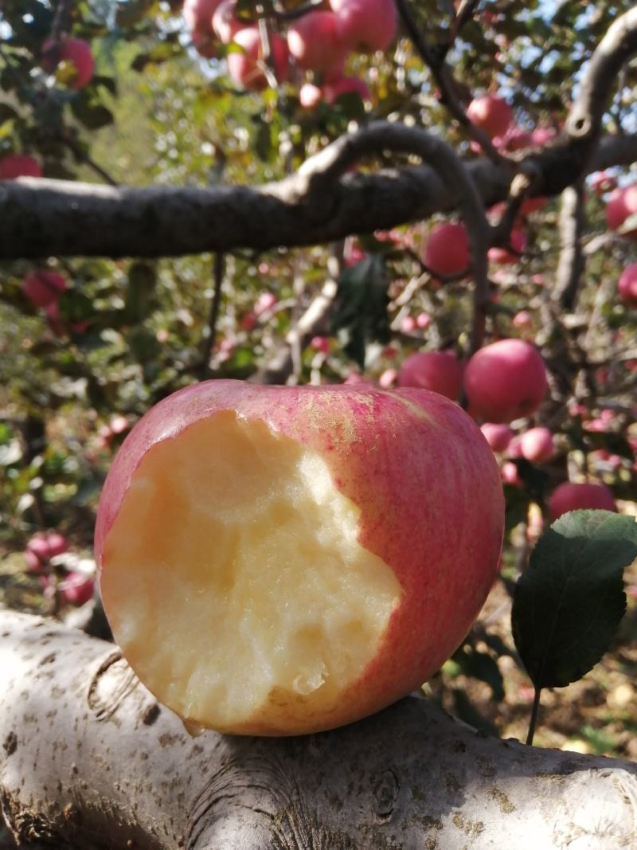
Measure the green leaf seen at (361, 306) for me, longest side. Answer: 3.3in
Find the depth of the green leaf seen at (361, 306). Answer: 25.7in
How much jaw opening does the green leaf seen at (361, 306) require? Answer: 1.6in
